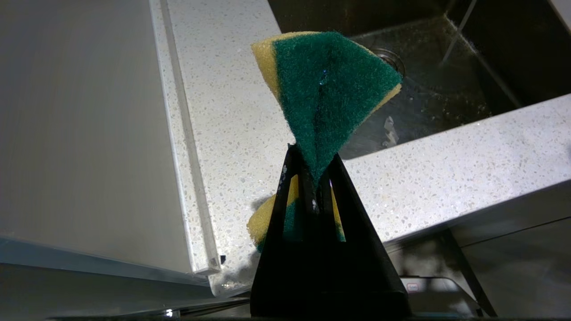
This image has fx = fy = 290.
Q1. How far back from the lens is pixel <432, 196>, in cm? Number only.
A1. 31.3

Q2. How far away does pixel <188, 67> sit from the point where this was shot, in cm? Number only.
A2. 39.1

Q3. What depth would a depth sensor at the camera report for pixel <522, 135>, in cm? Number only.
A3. 33.6

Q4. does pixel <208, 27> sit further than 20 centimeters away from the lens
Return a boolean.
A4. true

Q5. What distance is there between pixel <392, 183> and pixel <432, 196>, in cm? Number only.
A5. 4.3

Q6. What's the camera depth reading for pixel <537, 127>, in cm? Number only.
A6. 33.9

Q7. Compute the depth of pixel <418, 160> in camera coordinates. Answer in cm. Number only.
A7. 33.1

